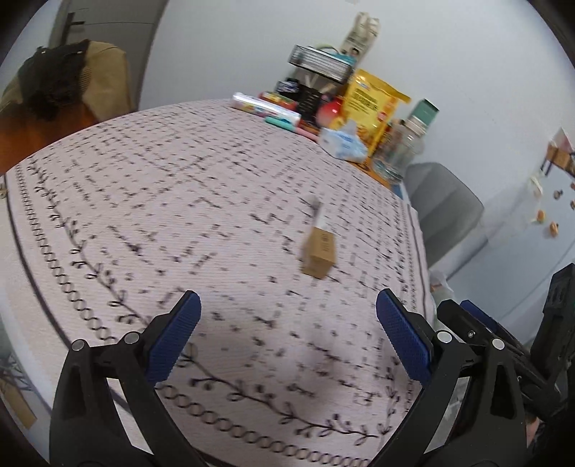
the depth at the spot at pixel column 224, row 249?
21.1 centimetres.
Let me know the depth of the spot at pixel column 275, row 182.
33.9 centimetres.
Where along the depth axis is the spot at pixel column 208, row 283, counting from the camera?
17.9 centimetres.
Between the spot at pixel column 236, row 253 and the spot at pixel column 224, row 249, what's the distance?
1.3 centimetres.
